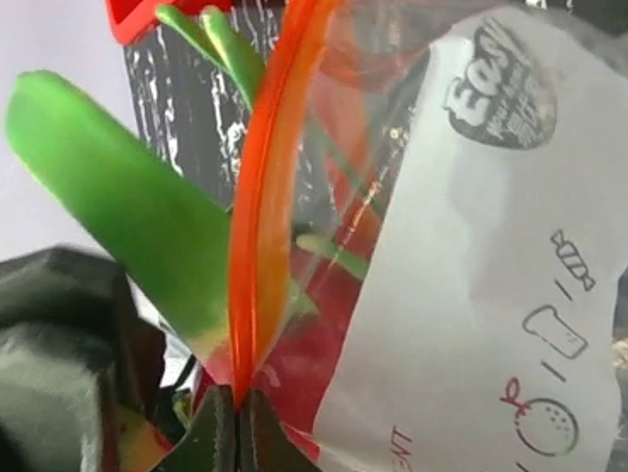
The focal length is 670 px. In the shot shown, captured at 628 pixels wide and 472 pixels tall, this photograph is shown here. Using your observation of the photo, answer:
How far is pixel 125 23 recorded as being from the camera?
447 mm

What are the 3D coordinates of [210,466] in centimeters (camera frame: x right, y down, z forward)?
(-1.5, 3.2, 9.1)

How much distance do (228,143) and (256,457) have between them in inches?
17.94

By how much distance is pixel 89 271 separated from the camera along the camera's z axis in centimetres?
10.4

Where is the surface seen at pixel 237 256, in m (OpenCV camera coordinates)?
(-0.015, 0.004, 0.131)

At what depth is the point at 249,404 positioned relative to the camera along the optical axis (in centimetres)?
12.2

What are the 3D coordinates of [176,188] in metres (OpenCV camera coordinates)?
(-0.027, -0.009, 0.128)

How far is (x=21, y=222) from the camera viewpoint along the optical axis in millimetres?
704

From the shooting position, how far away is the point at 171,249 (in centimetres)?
12.7

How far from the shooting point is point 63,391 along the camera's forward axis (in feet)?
0.337

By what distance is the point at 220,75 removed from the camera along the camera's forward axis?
52.5 centimetres

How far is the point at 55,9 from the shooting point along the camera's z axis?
697 mm

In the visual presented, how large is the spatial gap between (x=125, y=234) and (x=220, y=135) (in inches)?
17.10

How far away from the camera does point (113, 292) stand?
10.5 centimetres
